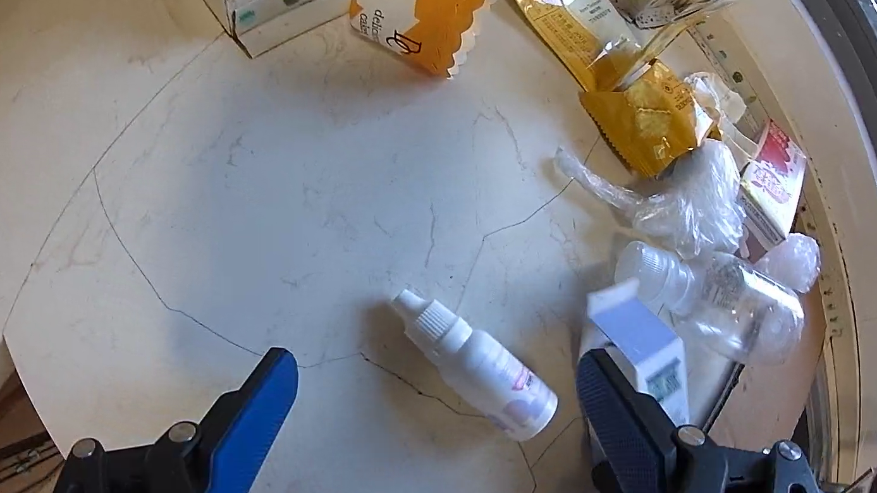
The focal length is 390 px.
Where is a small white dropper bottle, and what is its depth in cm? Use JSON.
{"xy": [479, 365], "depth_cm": 13.0}
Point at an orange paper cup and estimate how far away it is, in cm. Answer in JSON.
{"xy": [422, 11], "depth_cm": 12.8}
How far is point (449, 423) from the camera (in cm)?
14.7
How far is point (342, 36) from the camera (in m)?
0.166
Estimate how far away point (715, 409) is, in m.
0.186
